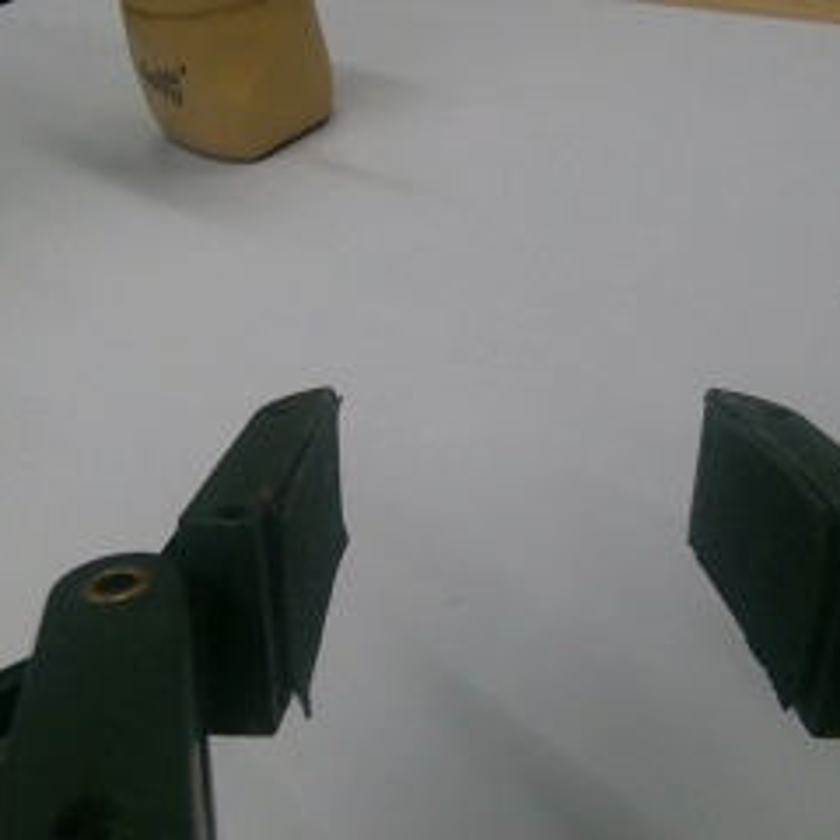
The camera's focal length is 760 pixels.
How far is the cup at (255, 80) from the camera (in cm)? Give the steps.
Actual size ≈ 7.7 cm
Opposite edges: (138, 80), (330, 80)
Apparent size = 330 - 138 = 192 px
Distance = focal length × actual size / apparent size = 760 × 7.7 / 192 = 30.5 cm
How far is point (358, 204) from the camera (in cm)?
27.7
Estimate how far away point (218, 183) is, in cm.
30.1
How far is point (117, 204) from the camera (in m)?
0.299
